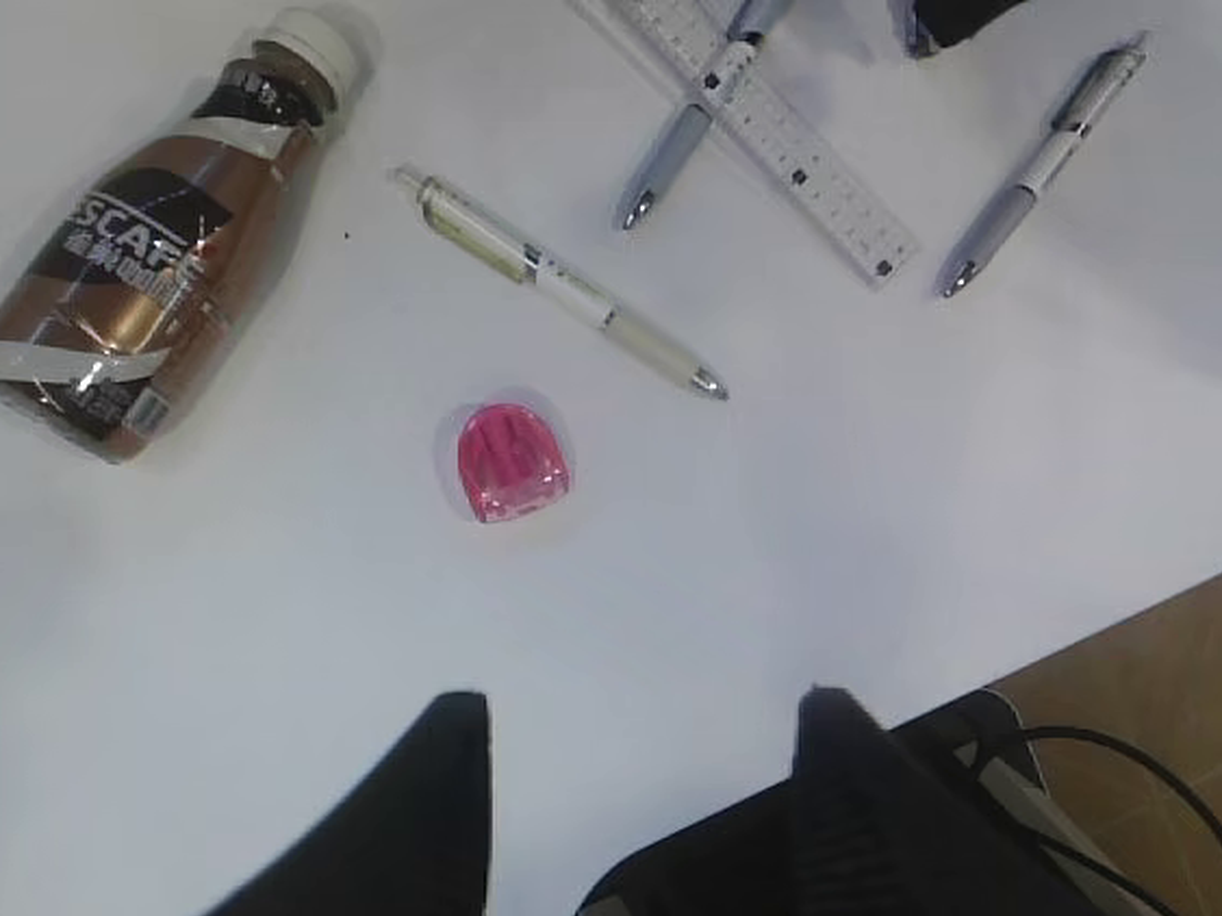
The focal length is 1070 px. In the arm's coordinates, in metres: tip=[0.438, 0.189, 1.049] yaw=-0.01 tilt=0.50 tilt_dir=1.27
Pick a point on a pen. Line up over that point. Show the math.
Pen: pixel (465, 222)
Where the gripper would land: (514, 650)
Gap right in the image ≈ -0.023 m
Gap up in the image ≈ 0.158 m
Image right, in the arm's axes = (cos(yaw), sin(yaw)) = (cos(-0.01), sin(-0.01)) = (1.000, -0.010)
Image up, in the arm's axes = (-sin(yaw), cos(yaw)) = (0.010, 1.000)
Move = gap right · image right + gap up · image up = -0.023 · (1.000, -0.010) + 0.158 · (0.010, 1.000) = (-0.021, 0.158) m
Target = tip + move = (0.438, 0.189) + (-0.021, 0.158) = (0.417, 0.347) m
Distance to move = √((-0.021)² + 0.158²) = 0.159 m
Lined up to begin with (within 0.02 m)? 0.159 ≥ 0.02, so no
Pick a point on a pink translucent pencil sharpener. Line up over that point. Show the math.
Pink translucent pencil sharpener: pixel (515, 472)
Where the gripper would land: (514, 650)
Gap right in the image ≈ -0.003 m
Gap up in the image ≈ 0.064 m
Image right, in the arm's axes = (cos(yaw), sin(yaw)) = (cos(-0.01), sin(-0.01)) = (1.000, -0.010)
Image up, in the arm's axes = (-sin(yaw), cos(yaw)) = (0.010, 1.000)
Move = gap right · image right + gap up · image up = -0.003 · (1.000, -0.010) + 0.064 · (0.010, 1.000) = (-0.002, 0.064) m
Target = tip + move = (0.438, 0.189) + (-0.002, 0.064) = (0.436, 0.253) m
Distance to move = √((-0.002)² + 0.064²) = 0.064 m
Lined up to begin with (within 0.02 m)? 0.064 ≥ 0.02, so no
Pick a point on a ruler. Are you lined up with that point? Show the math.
Ruler: pixel (682, 33)
Where the gripper would land: (514, 650)
Gap right in the image ≈ 0.060 m
Gap up in the image ≈ 0.241 m
Image right, in the arm's axes = (cos(yaw), sin(yaw)) = (cos(-0.01), sin(-0.01)) = (1.000, -0.010)
Image up, in the arm's axes = (-sin(yaw), cos(yaw)) = (0.010, 1.000)
Move = gap right · image right + gap up · image up = 0.060 · (1.000, -0.010) + 0.241 · (0.010, 1.000) = (0.062, 0.240) m
Target = tip + move = (0.438, 0.189) + (0.062, 0.240) = (0.500, 0.429) m
Distance to move = √(0.062² + 0.240²) = 0.248 m
Lined up (within 0.02 m)? 0.248 ≥ 0.02, so no
